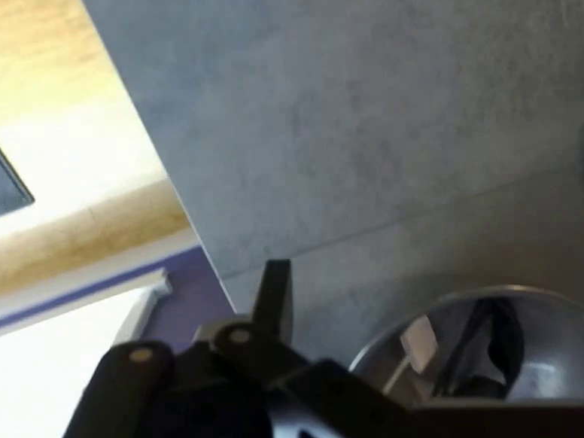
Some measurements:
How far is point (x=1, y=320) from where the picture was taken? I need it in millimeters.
1245
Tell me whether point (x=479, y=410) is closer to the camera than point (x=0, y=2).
yes
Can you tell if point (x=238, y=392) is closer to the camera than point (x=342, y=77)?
yes
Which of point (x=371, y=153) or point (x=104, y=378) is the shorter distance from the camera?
point (x=104, y=378)
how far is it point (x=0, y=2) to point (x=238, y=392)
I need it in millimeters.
1200
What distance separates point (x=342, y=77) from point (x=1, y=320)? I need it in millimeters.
1159
